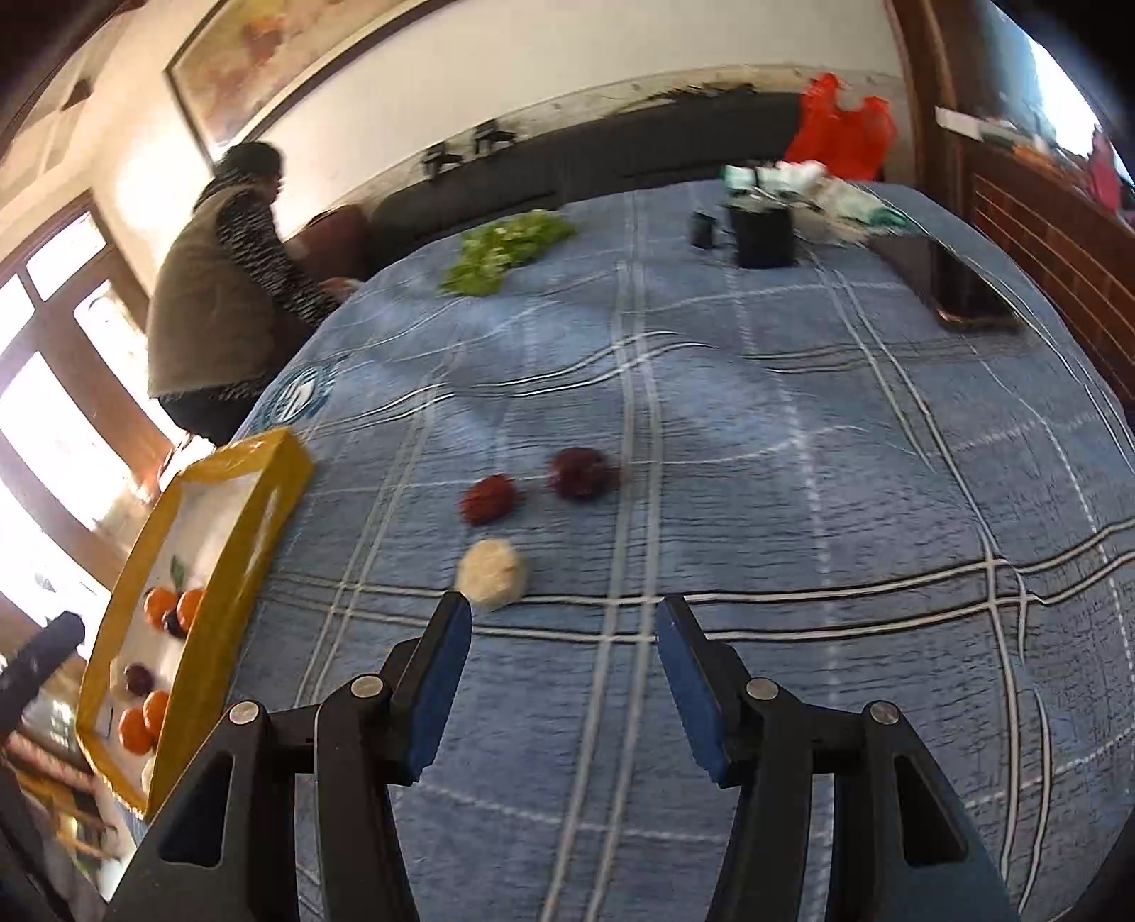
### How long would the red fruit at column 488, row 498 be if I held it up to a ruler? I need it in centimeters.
3.1 centimeters, roughly.

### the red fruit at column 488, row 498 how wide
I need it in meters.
Around 0.022 meters, I'd say.

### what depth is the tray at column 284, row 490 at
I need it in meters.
Looks like 0.280 meters.

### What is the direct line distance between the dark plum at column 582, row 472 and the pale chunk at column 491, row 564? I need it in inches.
~2.2 inches

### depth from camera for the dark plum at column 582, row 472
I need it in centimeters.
The camera is 19.3 centimeters from the dark plum at column 582, row 472.

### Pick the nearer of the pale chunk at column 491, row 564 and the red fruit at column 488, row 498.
Going with the pale chunk.

